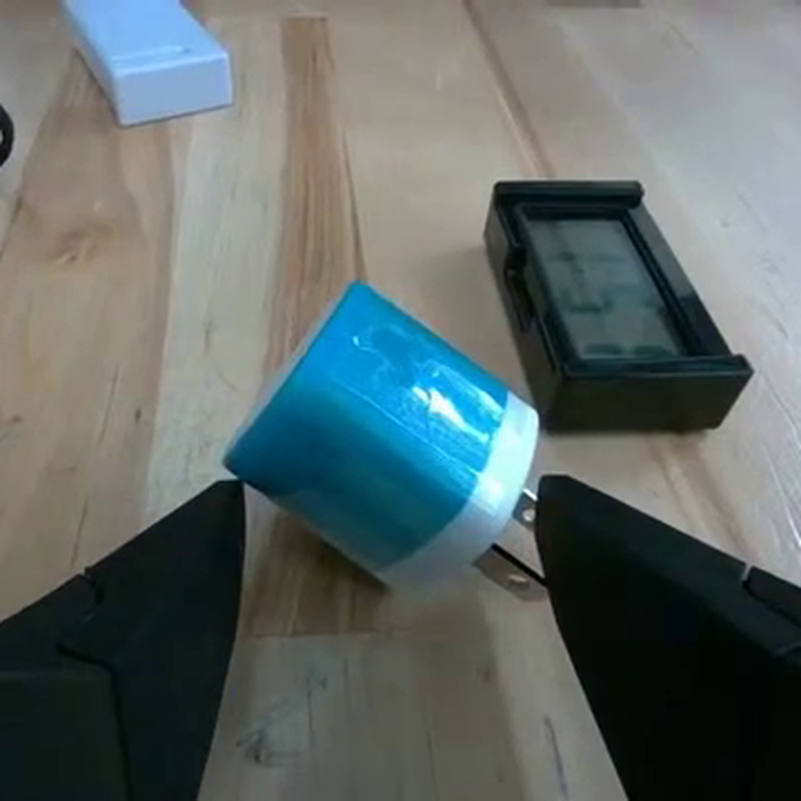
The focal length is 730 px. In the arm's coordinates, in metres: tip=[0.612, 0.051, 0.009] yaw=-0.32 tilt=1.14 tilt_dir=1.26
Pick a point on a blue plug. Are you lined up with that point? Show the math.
Blue plug: at (383, 463)
Where the gripper would land if it went straight down: (412, 518)
Error right in the image ≈ -0.005 m
Error up in the image ≈ -0.006 m, ignoring height (the point only appears above the landing spot because of the viewpoint)
Image right, in the arm's axes = (cos(yaw), sin(yaw)) = (cos(-0.32), sin(-0.32)) = (0.949, -0.315)
Image up, in the arm's axes = (-sin(yaw), cos(yaw)) = (0.315, 0.949)
Move = error right × image right + error up × image up = -0.005 × (0.949, -0.315) + (-0.006) × (0.315, 0.949) = (-0.007, -0.004) m
Goal = tip + move = (0.612, 0.051) + (-0.007, -0.004) = (0.605, 0.047) m
Length of the move = √((-0.007)² + (-0.004)²) = 0.008 m
Lined up (within 0.02 m)? 0.008 < 0.02, so yes
